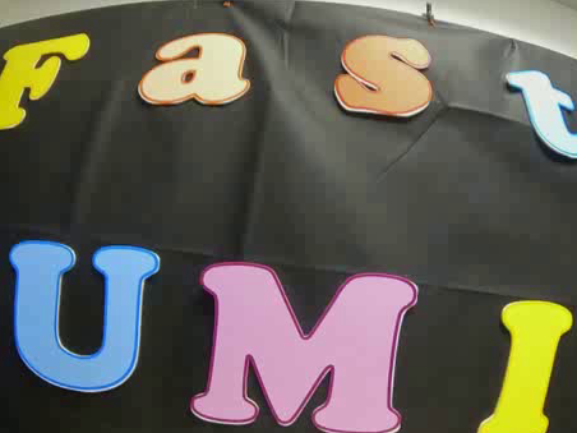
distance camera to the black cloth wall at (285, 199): 27.9 inches.
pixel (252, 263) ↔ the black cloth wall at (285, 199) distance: 5.5 inches.
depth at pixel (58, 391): 24.1 inches.
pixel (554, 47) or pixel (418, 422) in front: Pixel (418, 422).
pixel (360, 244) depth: 26.5 inches.
